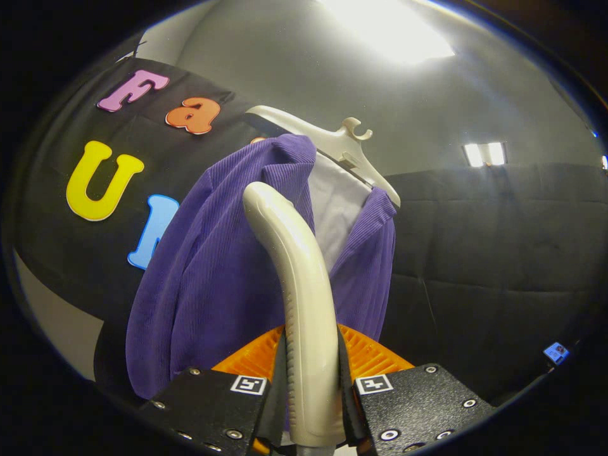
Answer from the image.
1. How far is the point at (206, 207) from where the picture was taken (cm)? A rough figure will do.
18 cm.
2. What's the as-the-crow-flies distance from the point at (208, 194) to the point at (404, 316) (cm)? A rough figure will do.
72 cm.
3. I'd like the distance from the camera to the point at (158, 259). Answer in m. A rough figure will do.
0.17 m.
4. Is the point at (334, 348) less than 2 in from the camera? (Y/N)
N.
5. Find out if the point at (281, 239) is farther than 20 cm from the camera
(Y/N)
N.
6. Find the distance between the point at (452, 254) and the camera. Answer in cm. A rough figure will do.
56 cm.
